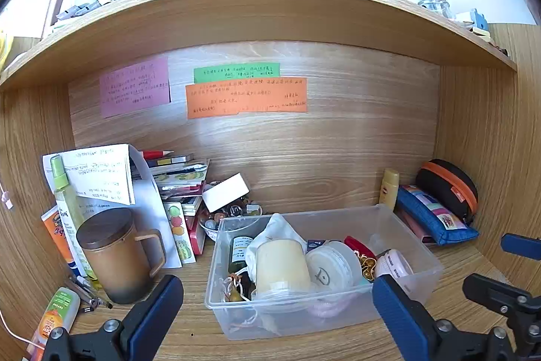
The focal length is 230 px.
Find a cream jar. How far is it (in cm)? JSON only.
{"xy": [280, 267], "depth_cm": 22.0}
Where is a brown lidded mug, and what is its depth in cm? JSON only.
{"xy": [116, 253], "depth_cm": 22.6}
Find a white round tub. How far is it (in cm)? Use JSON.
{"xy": [331, 268], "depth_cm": 22.8}
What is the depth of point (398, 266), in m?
0.229
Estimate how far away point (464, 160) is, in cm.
35.1
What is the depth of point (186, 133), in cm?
36.3
